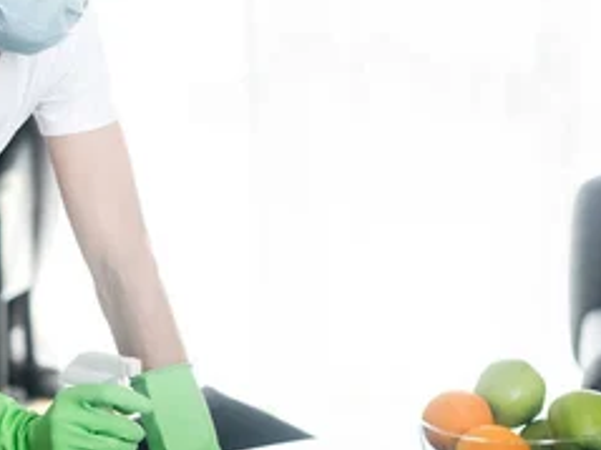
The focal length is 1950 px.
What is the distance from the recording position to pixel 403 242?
521cm

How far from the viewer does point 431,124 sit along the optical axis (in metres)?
5.16

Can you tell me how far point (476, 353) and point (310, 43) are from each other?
932 mm

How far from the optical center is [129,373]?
1793 mm

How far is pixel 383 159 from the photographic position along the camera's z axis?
17.0 ft

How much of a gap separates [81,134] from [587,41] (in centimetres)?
302

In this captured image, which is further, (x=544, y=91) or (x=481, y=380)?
(x=544, y=91)

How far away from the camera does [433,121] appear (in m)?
5.16

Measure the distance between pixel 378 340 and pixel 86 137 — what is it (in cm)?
305

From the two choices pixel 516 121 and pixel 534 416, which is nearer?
pixel 534 416

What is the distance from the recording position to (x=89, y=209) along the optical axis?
2270 mm

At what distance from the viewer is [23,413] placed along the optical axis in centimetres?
176

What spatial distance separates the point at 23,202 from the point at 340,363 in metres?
1.00

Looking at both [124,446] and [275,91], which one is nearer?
[124,446]

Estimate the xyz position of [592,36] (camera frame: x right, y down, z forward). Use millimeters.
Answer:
(750, -486, 5077)

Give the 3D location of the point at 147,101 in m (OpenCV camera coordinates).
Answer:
(-0.41, -0.33, 5.20)

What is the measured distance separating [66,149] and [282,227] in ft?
9.82

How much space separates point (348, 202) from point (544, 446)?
3.33 metres

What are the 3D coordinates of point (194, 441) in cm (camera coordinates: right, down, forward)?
(-10, 21, 194)

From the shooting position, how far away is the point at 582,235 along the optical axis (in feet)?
14.6

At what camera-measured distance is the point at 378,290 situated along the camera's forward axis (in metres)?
5.23

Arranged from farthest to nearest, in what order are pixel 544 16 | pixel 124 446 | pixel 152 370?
pixel 544 16
pixel 152 370
pixel 124 446

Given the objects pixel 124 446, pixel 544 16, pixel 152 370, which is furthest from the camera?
pixel 544 16
